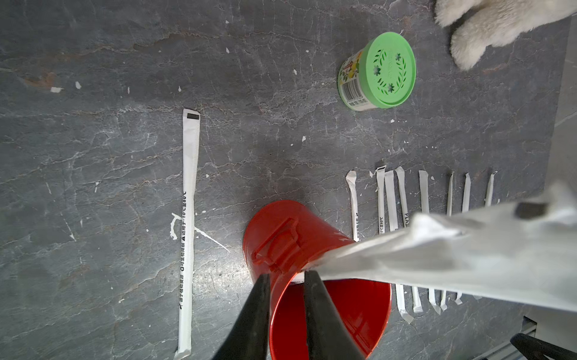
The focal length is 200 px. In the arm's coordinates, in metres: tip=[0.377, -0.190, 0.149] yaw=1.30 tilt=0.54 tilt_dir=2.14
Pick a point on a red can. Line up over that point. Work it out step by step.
Red can: at (287, 239)
Spot straight below the gripper: (242, 213)
Error right in the picture ≈ 0.019 m
Error up in the picture ≈ 0.001 m
Picture right, in the arm's axes = (cos(yaw), sin(yaw)) = (cos(1.30), sin(1.30)) = (0.267, 0.964)
Picture up, in the arm's axes = (-sin(yaw), cos(yaw)) = (-0.964, 0.267)
Move = error right × picture right + error up × picture up = 0.019 × (0.267, 0.964) + 0.001 × (-0.964, 0.267) = (0.004, 0.019) m
Target = tip + move = (0.377, -0.190) + (0.004, 0.019) = (0.381, -0.171) m
Length of the move = √(0.004² + 0.019²) = 0.019 m
Lined up to begin with (within 0.02 m)? 0.019 < 0.02, so yes
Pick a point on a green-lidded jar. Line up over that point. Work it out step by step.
Green-lidded jar: at (375, 81)
Spot straight below the gripper: (242, 213)
Error right in the picture ≈ 0.126 m
Error up in the picture ≈ 0.126 m
Picture right, in the arm's axes = (cos(yaw), sin(yaw)) = (cos(1.30), sin(1.30)) = (0.267, 0.964)
Picture up, in the arm's axes = (-sin(yaw), cos(yaw)) = (-0.964, 0.267)
Move = error right × picture right + error up × picture up = 0.126 × (0.267, 0.964) + 0.126 × (-0.964, 0.267) = (-0.088, 0.155) m
Target = tip + move = (0.377, -0.190) + (-0.088, 0.155) = (0.289, -0.035) m
Length of the move = √((-0.088)² + 0.155²) = 0.178 m
Lined up to begin with (within 0.02 m)? 0.178 ≥ 0.02, so no
